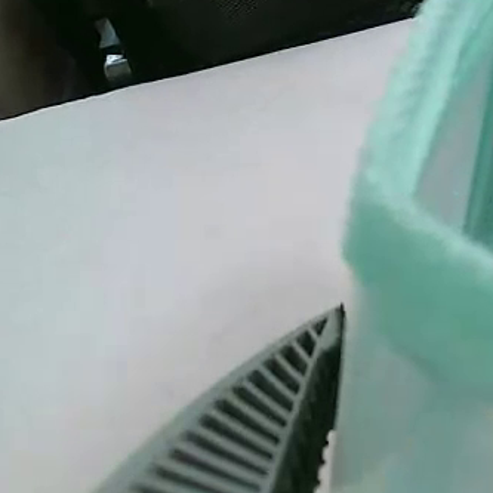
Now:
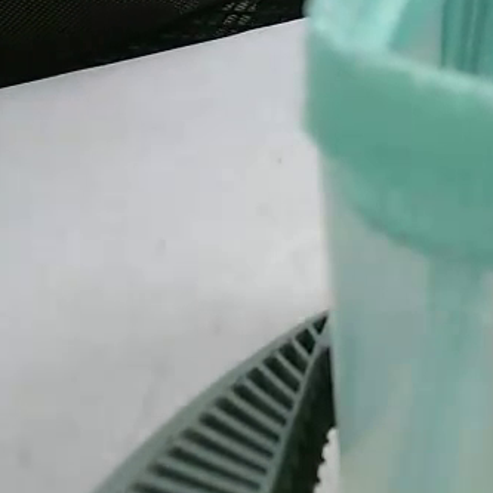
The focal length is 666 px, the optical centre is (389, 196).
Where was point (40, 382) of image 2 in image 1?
[275, 281]
